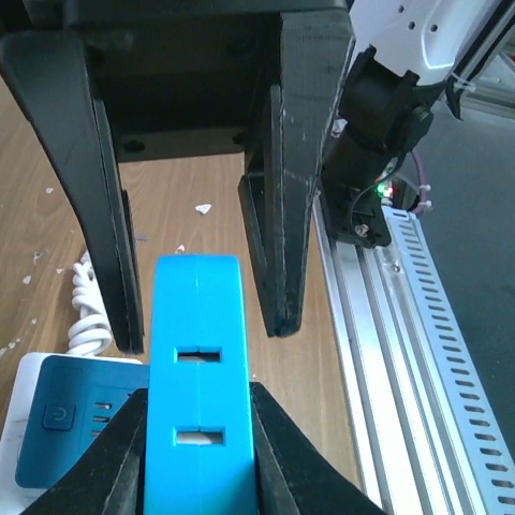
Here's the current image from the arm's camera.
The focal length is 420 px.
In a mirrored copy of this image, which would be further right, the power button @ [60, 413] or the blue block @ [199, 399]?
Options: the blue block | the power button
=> the power button
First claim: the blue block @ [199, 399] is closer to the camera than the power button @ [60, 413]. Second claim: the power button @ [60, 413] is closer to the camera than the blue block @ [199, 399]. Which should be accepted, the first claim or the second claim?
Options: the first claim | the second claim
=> the first claim
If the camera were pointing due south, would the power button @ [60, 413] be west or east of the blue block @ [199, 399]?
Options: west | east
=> east
